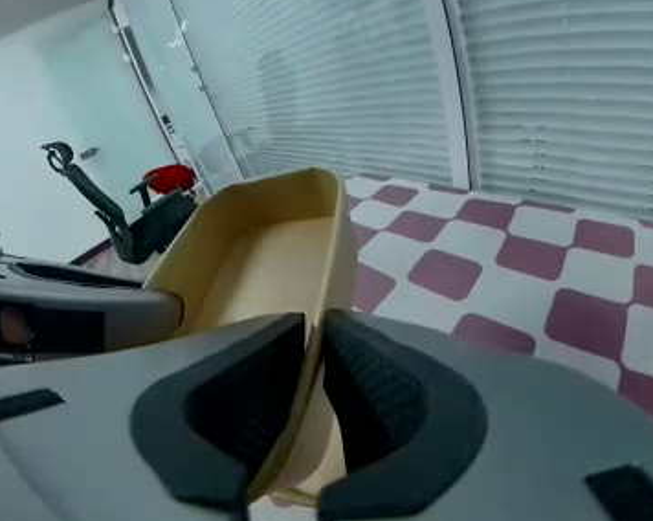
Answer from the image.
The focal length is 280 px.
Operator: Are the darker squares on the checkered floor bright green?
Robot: No, they are a purplish maroon.
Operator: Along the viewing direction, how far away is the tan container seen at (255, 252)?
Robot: ~17.9 cm.
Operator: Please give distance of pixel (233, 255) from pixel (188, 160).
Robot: ~214.1 cm.
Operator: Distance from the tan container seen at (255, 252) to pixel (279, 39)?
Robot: ~64.1 cm.
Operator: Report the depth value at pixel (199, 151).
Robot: ~156.5 cm.
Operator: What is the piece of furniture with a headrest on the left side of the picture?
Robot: It is a dark office chair.
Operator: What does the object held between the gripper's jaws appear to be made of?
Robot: It appears to be made of plastic.
